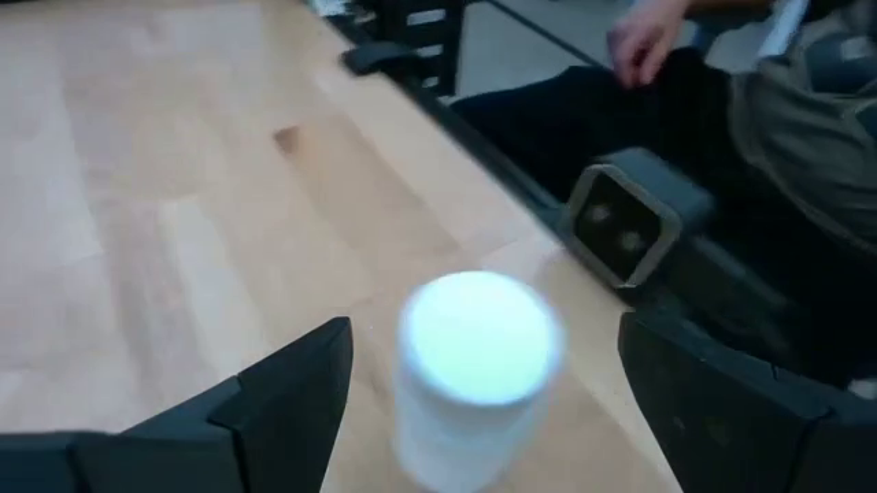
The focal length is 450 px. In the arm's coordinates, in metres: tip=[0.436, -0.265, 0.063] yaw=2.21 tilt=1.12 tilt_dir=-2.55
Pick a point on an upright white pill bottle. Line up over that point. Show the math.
Upright white pill bottle: pixel (472, 363)
Going straight down, the gripper lands at: (483, 329)
Error right in the image ≈ -0.003 m
Error up in the image ≈ -0.013 m
Image right, in the arm's axes = (cos(yaw), sin(yaw)) = (cos(2.21), sin(2.21)) = (-0.597, 0.803)
Image up, in the arm's axes = (-sin(yaw), cos(yaw)) = (-0.803, -0.597)
Move = error right × image right + error up × image up = -0.003 × (-0.597, 0.803) + (-0.013) × (-0.803, -0.597) = (0.012, 0.005) m
Goal = tip + move = (0.436, -0.265) + (0.012, 0.005) = (0.448, -0.260) m
Length of the move = √(0.012² + 0.005²) = 0.013 m
Lined up already (within 0.02 m)? 0.013 < 0.02, so yes
